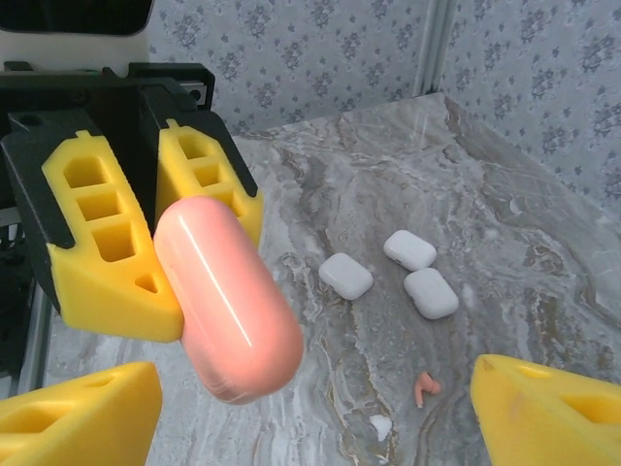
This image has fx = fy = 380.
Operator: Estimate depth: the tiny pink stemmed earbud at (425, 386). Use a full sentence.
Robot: The tiny pink stemmed earbud at (425, 386) appears at a camera distance of 13.8 inches.
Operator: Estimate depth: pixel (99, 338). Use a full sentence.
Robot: Pixel (99, 338) appears at a camera distance of 15.9 inches.
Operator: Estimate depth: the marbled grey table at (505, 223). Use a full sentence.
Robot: The marbled grey table at (505, 223) appears at a camera distance of 20.0 inches.
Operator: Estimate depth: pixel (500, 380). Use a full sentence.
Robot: Pixel (500, 380) appears at a camera distance of 3.2 inches.
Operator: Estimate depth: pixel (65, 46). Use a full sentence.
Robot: Pixel (65, 46) appears at a camera distance of 5.1 inches.
